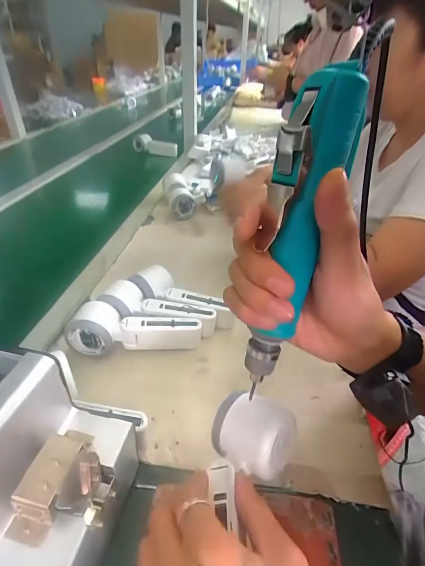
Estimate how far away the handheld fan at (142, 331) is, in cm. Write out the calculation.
Edges: (66, 328), (201, 328)
Real span ~ 17.7 cm
Span in pixels = 201 - 66 = 135 px
Focal length ~ 330 px
Depth = focal length * real span / span in pixels = 330 * 17.7 / 135 = 43.3 cm
